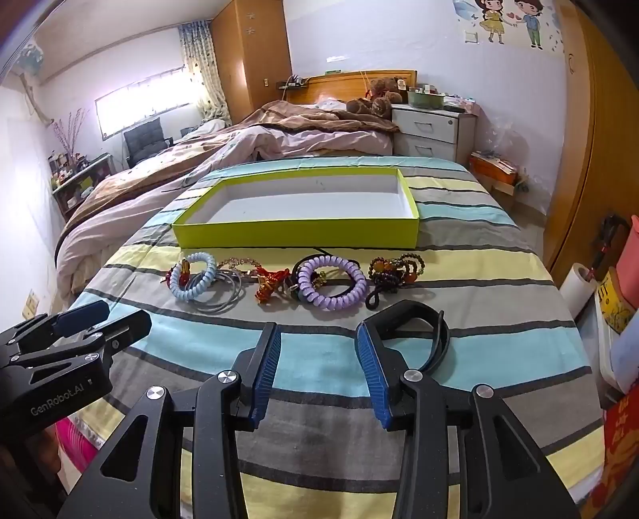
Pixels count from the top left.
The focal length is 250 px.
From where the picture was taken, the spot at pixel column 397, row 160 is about 43.9 cm away.
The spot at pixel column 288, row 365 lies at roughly 15.1 cm from the camera.
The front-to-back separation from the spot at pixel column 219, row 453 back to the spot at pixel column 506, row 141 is 97.3 cm.
